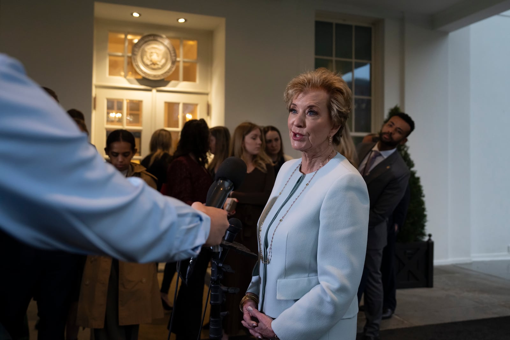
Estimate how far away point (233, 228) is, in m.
1.347
